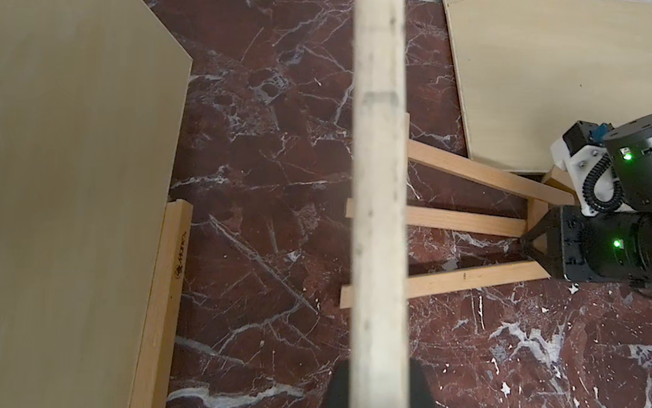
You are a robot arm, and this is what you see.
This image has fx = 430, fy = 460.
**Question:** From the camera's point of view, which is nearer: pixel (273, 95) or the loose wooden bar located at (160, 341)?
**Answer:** the loose wooden bar located at (160, 341)

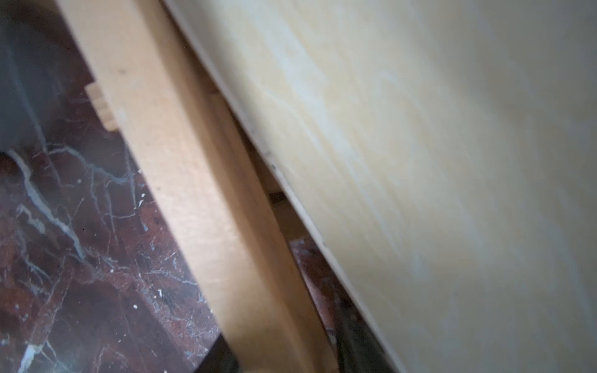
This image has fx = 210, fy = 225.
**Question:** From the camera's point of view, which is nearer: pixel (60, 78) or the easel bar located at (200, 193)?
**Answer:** the easel bar located at (200, 193)

